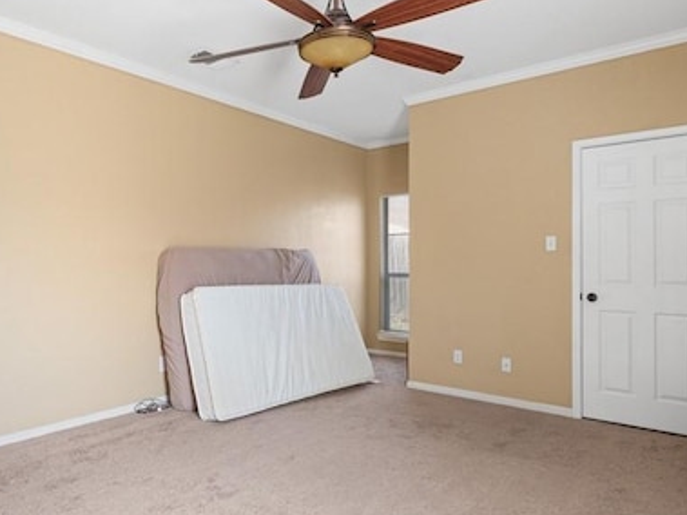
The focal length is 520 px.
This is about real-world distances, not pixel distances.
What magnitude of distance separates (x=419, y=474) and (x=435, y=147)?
2.96 meters

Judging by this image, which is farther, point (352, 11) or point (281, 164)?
point (281, 164)

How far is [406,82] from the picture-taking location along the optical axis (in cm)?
461

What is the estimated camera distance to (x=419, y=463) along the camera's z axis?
3074 mm

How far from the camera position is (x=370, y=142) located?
22.2 ft

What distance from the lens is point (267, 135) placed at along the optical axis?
5281 mm

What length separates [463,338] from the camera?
4.71 metres

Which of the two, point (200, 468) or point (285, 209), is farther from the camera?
point (285, 209)

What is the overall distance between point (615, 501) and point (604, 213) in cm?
215

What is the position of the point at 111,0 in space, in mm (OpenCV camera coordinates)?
(-1379, -1517, 2968)

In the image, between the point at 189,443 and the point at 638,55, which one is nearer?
the point at 189,443

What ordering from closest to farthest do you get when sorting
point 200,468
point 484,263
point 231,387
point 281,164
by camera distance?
point 200,468 → point 231,387 → point 484,263 → point 281,164

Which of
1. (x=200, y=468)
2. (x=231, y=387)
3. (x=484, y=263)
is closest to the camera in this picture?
(x=200, y=468)

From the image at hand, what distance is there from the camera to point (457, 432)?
145 inches

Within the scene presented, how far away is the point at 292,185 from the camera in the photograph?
561cm

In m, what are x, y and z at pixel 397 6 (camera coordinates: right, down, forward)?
(0.22, -1.08, 2.33)

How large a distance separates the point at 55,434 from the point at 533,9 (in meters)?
4.09

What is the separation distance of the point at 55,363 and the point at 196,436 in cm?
109

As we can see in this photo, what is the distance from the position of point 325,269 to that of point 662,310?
10.7 ft

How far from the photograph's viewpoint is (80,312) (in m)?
3.50

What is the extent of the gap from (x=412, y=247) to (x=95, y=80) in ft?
9.92

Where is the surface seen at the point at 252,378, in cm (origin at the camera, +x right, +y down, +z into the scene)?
(-73, 95, 404)

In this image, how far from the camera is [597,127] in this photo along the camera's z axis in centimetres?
417
